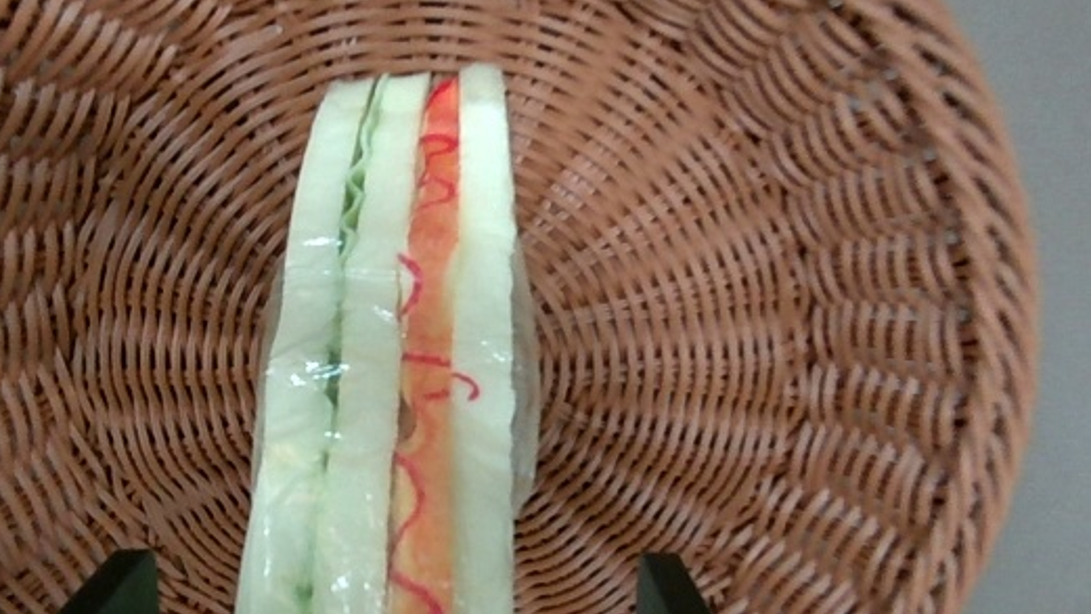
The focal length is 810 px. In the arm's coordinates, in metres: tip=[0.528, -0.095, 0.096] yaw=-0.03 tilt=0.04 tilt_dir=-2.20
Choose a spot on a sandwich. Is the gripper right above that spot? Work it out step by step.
Sandwich: at (392, 459)
Going straight down, the gripper lands at: (404, 564)
Error right in the picture ≈ -0.001 m
Error up in the picture ≈ 0.026 m
Picture right, in the arm's axes = (cos(yaw), sin(yaw)) = (cos(-0.03), sin(-0.03)) = (1.000, -0.030)
Picture up, in the arm's axes = (-sin(yaw), cos(yaw)) = (0.030, 1.000)
Move = error right * picture right + error up * picture up = -0.001 * (1.000, -0.030) + 0.026 * (0.030, 1.000) = (0.000, 0.026) m
New position = tip + move = (0.528, -0.095) + (0.000, 0.026) = (0.528, -0.069) m
Distance to move = sqrt(0.000^2 + 0.026^2) = 0.026 m
Lined up (within 0.02 m)? 0.026 >= 0.02, so no
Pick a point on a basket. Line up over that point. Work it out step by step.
Basket: at (796, 210)
Going straight down, the gripper lands at: (404, 564)
Error right in the picture ≈ 0.104 m
Error up in the picture ≈ 0.063 m
Picture right, in the arm's axes = (cos(yaw), sin(yaw)) = (cos(-0.03), sin(-0.03)) = (1.000, -0.030)
Picture up, in the arm's axes = (-sin(yaw), cos(yaw)) = (0.030, 1.000)
Move = error right * picture right + error up * picture up = 0.104 * (1.000, -0.030) + 0.063 * (0.030, 1.000) = (0.106, 0.060) m
New position = tip + move = (0.528, -0.095) + (0.106, 0.060) = (0.634, -0.035) m
Distance to move = sqrt(0.106^2 + 0.060^2) = 0.122 m
Lined up to begin with (within 0.02 m)? 0.122 >= 0.02, so no
